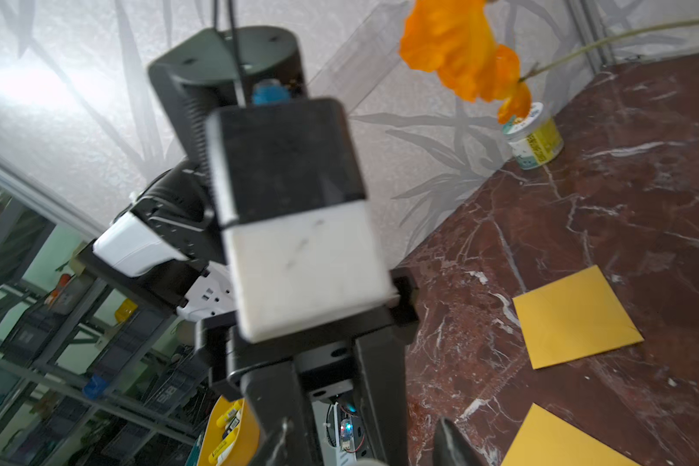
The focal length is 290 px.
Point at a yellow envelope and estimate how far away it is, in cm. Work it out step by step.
Position in the image: (575, 320)
Opposite edges: (565, 277), (588, 355)
Apparent size = √((588 − 565)² + (355 − 277)²) = 81 px
Physical size ≈ 10.3 cm
Depth = focal length × physical size ÷ apparent size = 290 × 10.3 ÷ 81 = 36.9 cm
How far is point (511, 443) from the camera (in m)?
0.33
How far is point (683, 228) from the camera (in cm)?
33.8
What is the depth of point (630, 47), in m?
0.58
